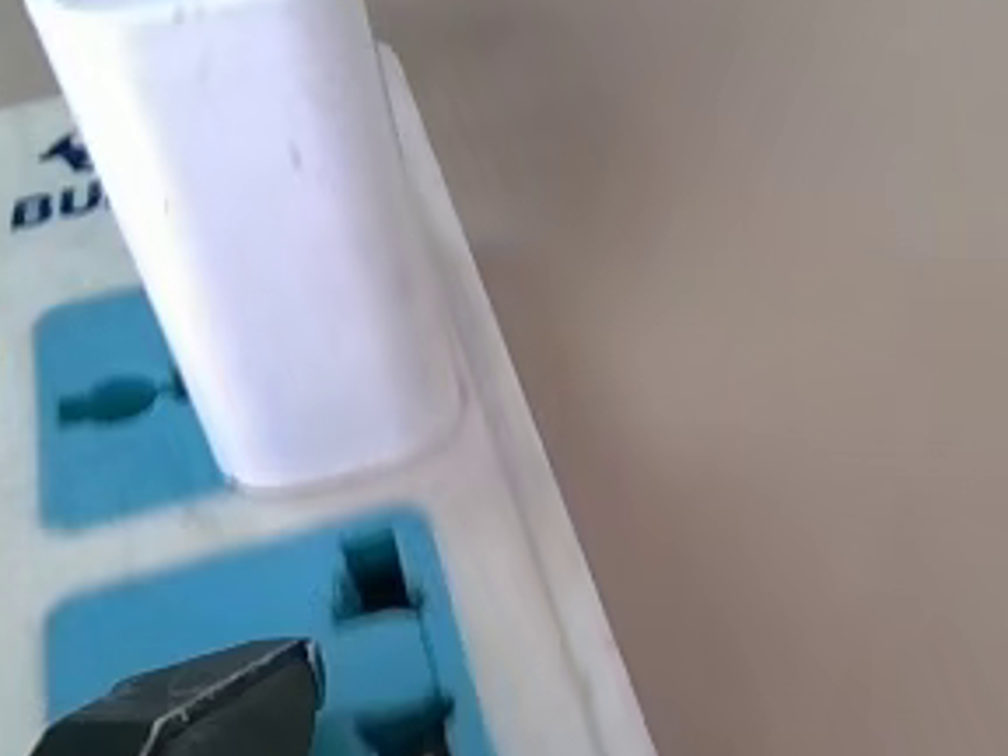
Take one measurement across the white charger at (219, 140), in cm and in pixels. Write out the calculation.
Physical span ≈ 2.4 cm
Edge pixels: (99, 170), (388, 98)
Apparent span = sqrt((388 - 99)^2 + (170 - 98)^2) = 298 px
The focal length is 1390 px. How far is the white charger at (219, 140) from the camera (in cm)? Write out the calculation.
Depth = focal length * physical span / apparent span = 1390 * 2.4 / 298 = 11.2 cm
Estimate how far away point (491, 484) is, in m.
0.128
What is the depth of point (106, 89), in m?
0.105
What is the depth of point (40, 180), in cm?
16.2
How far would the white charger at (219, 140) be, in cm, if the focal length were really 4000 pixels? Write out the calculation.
Depth = focal length * physical span / apparent span = 4000 * 2.4 / 298 = 32.2 cm
